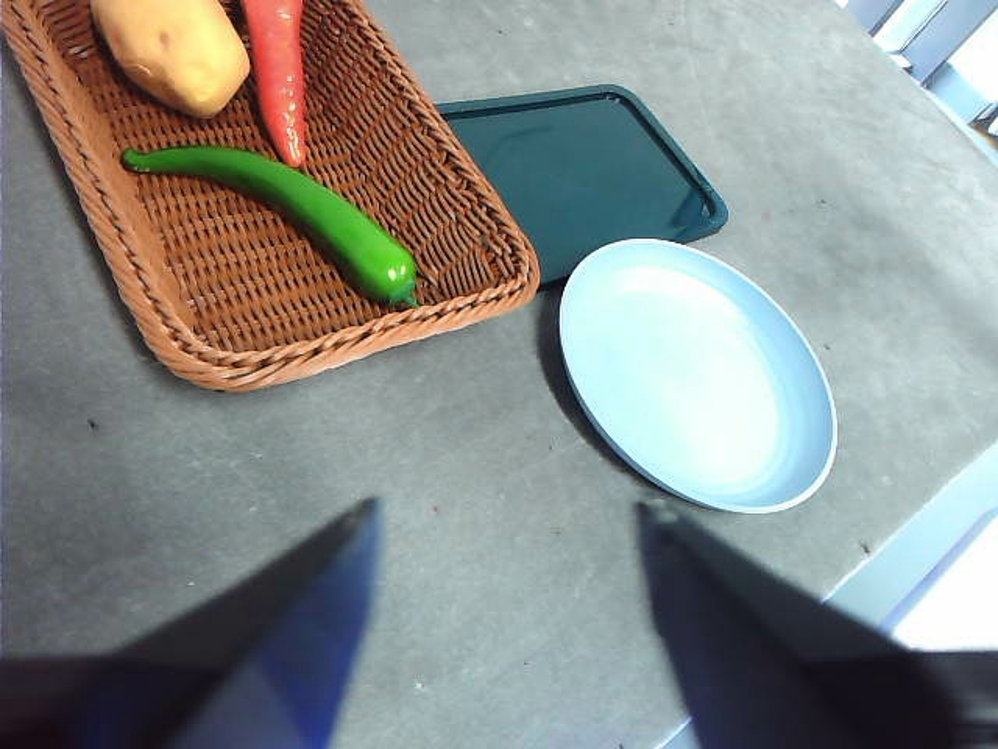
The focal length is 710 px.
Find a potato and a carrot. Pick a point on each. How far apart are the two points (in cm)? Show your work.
Potato: pixel (172, 50), depth ≈ 36.5 cm
Carrot: pixel (276, 70), depth ≈ 40.5 cm
Offset across the image ≈ 4.1 cm
Depth offset = 40.5 - 36.5 = 4.0 cm
Total distance = √(offset across the image² + depth offset²) = √(4.1² + 4.0²) = 5.7 cm
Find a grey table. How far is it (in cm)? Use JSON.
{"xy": [468, 468], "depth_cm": 36.9}
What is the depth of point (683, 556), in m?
0.104
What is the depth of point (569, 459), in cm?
39.5
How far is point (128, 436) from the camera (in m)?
0.315
